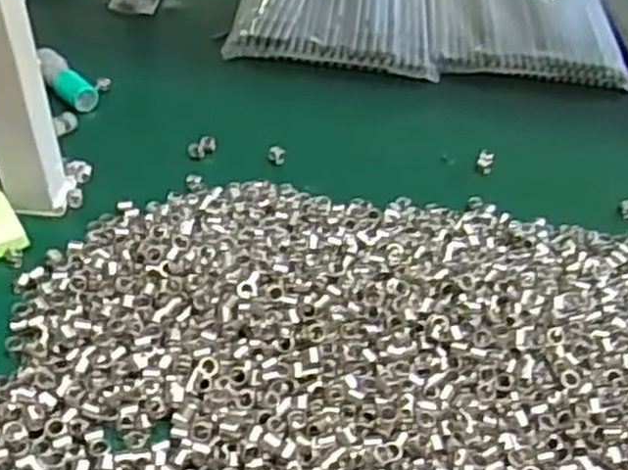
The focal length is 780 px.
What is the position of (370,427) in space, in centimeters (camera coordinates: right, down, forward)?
(2.9, 9.8, 38.5)

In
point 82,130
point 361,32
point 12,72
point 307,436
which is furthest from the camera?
point 361,32

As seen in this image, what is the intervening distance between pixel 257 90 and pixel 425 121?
145 mm

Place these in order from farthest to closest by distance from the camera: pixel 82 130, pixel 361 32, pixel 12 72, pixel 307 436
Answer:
pixel 361 32 → pixel 82 130 → pixel 12 72 → pixel 307 436

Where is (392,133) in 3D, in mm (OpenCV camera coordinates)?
(64, -80, 644)

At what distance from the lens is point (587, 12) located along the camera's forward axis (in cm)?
79.6

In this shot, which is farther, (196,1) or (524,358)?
(196,1)

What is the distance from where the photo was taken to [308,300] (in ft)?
1.46

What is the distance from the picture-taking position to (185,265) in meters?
0.47

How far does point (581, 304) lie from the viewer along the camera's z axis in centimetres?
45.6

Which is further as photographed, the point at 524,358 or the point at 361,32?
the point at 361,32

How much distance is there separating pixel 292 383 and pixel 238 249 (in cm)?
10.4

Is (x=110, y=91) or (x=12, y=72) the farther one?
(x=110, y=91)

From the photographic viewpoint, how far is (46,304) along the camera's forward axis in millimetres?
461

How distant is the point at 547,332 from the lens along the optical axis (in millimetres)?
429

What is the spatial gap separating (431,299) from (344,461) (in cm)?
11.6

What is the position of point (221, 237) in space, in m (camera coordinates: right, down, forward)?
(-0.056, 0.003, 0.486)

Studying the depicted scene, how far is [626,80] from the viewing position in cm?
72.4

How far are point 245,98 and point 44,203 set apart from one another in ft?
0.69

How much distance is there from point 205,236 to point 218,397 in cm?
11.9

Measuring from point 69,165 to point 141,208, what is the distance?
0.07m

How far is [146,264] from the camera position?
469 mm

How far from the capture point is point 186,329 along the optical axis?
0.44 m
